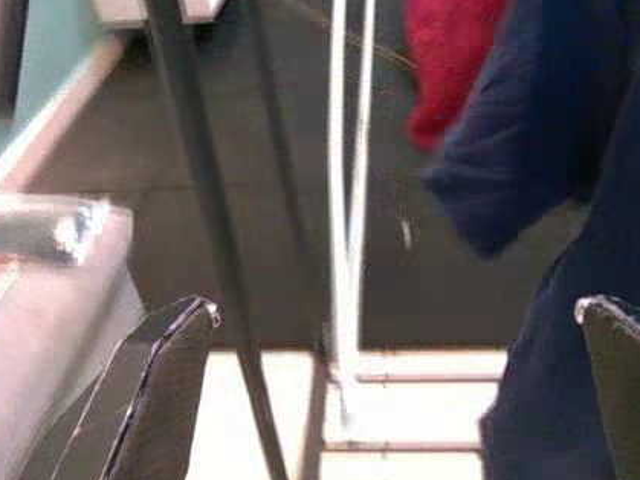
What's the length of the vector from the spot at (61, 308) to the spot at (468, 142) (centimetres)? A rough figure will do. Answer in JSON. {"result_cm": 55}
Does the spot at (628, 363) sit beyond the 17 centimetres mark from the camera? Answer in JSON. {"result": false}
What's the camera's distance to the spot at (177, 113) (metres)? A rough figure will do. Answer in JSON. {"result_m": 0.32}
